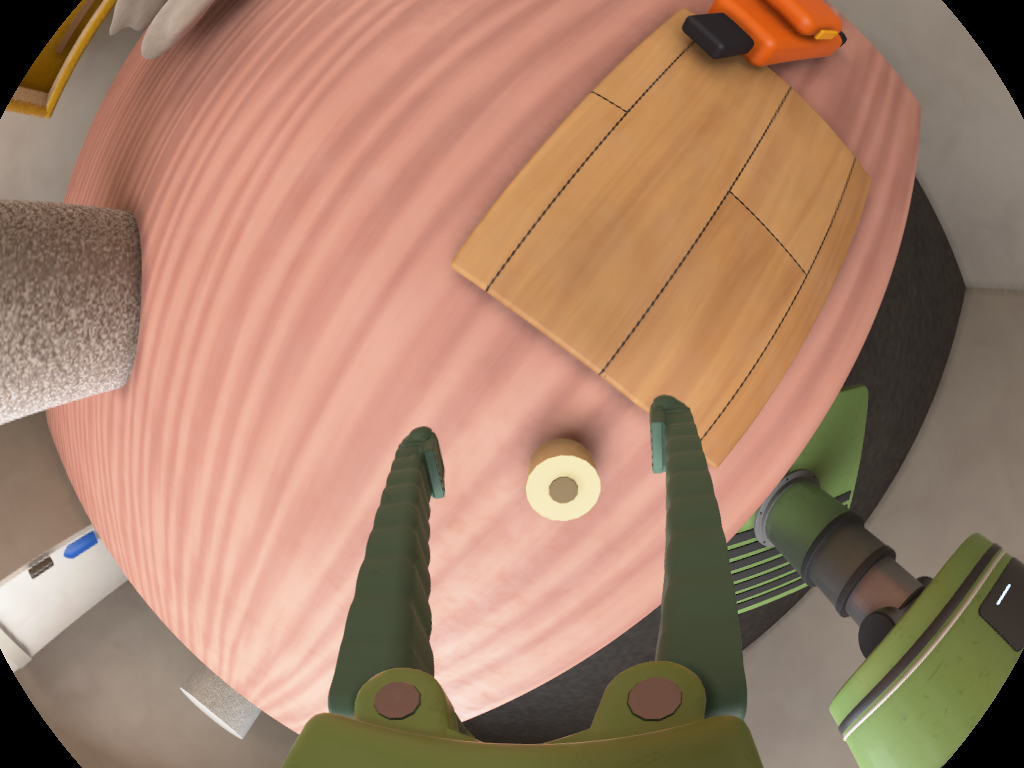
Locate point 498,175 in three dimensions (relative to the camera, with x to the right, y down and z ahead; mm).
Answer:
(-13, -207, 303)

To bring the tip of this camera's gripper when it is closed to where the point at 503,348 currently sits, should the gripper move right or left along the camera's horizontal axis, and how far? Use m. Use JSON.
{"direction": "left", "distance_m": 0.030}

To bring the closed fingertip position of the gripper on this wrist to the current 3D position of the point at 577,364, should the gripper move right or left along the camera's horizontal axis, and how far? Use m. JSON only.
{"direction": "right", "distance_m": 0.042}

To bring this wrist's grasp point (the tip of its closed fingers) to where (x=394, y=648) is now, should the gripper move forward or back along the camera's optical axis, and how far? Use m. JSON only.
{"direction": "back", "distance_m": 0.170}

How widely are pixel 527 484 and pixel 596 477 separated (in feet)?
0.209

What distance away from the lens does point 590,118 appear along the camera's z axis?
0.267 metres

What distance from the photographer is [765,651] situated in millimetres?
1148

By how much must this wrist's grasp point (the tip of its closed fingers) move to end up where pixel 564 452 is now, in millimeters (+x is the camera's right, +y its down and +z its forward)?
(26, 25, 80)

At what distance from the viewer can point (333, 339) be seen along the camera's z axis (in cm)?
34.8

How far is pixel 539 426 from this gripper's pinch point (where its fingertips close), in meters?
0.118

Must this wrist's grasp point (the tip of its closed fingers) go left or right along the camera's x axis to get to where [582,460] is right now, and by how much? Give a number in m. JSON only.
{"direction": "right", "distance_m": 0.041}

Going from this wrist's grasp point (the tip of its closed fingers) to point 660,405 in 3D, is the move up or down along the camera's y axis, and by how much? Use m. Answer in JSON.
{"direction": "up", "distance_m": 0.025}

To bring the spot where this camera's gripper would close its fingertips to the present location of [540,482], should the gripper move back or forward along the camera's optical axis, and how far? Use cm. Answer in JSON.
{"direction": "forward", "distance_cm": 7.9}

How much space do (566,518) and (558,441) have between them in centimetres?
7.7

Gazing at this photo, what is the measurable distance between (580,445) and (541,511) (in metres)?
0.076

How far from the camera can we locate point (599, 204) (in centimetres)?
28.5

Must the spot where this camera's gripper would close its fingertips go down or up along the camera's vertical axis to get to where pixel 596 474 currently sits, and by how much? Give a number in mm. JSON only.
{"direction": "down", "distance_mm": 45}

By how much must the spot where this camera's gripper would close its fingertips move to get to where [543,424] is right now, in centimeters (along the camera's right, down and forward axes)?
(1.0, 0.3, 11.7)

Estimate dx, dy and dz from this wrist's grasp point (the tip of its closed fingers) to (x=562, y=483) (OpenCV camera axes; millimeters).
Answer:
(24, 53, 76)

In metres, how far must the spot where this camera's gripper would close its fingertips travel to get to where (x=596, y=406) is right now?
0.126
